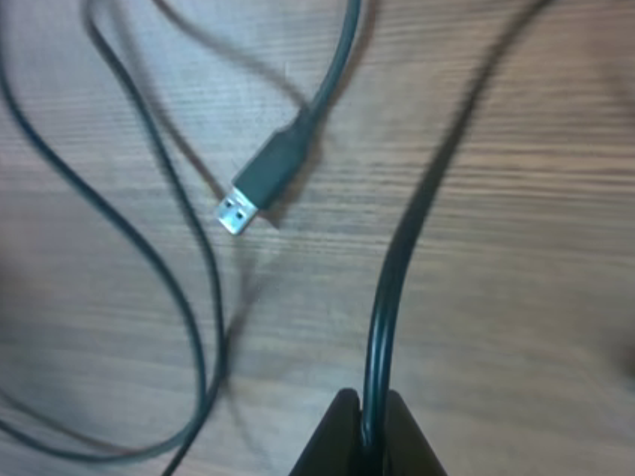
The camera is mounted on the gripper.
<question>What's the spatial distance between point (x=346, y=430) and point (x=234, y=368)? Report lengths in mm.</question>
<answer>141</answer>
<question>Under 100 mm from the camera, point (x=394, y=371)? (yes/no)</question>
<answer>no</answer>
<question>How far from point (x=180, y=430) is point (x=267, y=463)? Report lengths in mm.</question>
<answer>45</answer>
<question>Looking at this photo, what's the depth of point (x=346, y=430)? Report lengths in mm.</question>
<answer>74</answer>
